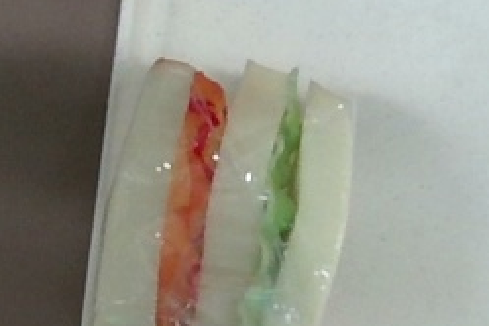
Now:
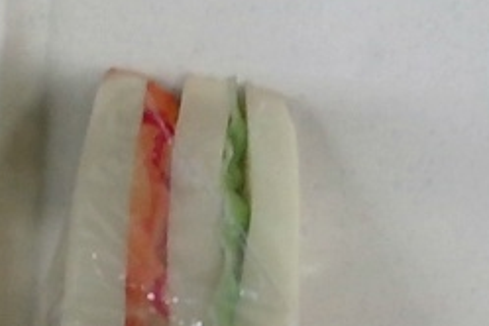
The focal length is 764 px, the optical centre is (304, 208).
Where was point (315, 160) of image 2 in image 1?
[396, 174]
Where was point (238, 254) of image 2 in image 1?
moved
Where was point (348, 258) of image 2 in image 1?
[421, 263]
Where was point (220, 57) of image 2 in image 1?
[317, 79]
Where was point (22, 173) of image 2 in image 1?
hidden
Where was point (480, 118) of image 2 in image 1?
out of view
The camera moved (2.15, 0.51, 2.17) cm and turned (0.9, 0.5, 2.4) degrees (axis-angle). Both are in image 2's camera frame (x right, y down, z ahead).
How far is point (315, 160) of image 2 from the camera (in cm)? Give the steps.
Same point in image 1: (396, 174)
Lens distortion: small
With the camera's turn undone = (396, 174) rotated by (-0.9, -0.5, -2.4) degrees = (388, 182)
Shift in x = 388 - 315 = 73 px
Pixels from centre = 388 - 304 = 84 px
Depth = (focal length × move right - pixels from centre × move ahead) / shift = (764 × 2.15 - 84 × 2.17) / 73 = (1642.6 - 182.28) / 73 = 1460.32 / 73 = 20.0 cm
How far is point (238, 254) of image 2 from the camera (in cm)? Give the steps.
Same point in image 1: it moved, so can't triangulate
Estimated depth ≈ 15.7 cm
